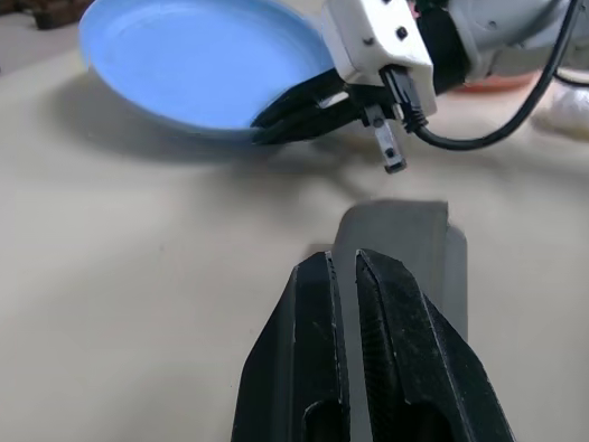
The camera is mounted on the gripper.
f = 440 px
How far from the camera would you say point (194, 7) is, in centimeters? 36.8 centimeters
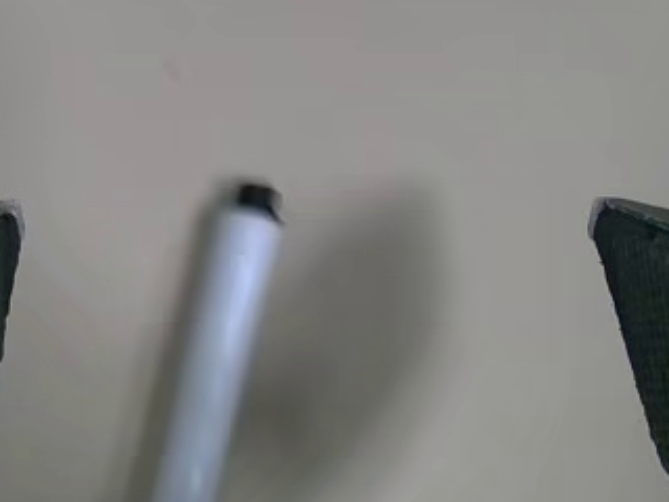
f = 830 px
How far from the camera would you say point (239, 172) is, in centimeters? 13.4 centimeters
